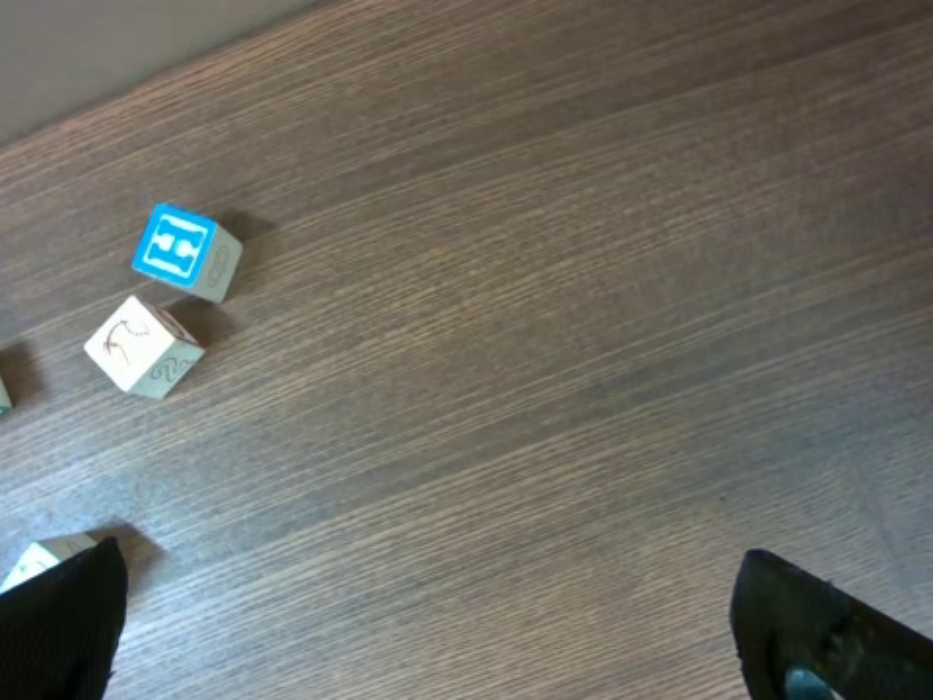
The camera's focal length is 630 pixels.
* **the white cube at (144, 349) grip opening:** 1.5 inches.
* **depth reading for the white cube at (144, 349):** 10.2 inches.
